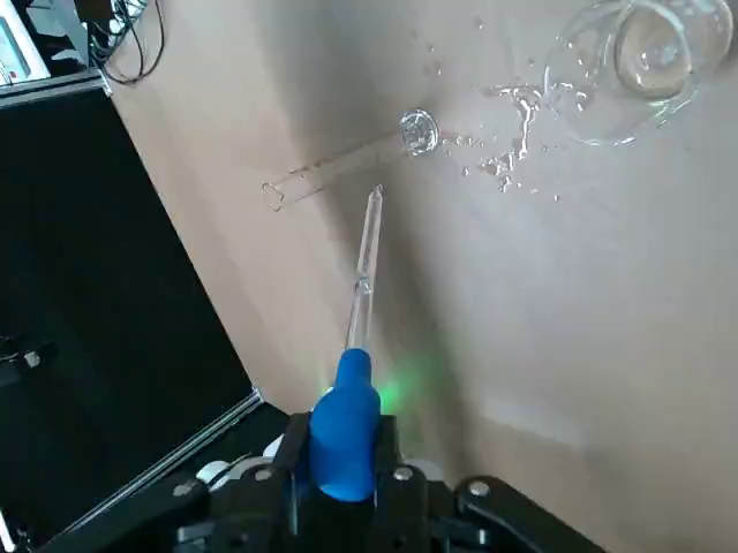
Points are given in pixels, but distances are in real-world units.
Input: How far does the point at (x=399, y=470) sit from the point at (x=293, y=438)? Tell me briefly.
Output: Around 1.4 in.
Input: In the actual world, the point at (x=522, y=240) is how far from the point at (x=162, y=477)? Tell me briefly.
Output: Around 56.6 in.
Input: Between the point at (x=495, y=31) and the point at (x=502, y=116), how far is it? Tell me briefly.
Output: 3.3 in or so.
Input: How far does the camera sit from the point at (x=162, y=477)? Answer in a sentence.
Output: I'd say 57.1 in.
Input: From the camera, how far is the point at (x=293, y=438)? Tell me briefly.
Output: Roughly 5.1 in from the viewpoint.
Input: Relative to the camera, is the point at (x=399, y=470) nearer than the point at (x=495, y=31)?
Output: Yes.
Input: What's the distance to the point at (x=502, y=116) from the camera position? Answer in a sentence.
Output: The camera is 19.3 in from the point at (x=502, y=116).
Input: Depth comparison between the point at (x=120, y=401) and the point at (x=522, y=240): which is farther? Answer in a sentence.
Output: The more distant is the point at (x=120, y=401).
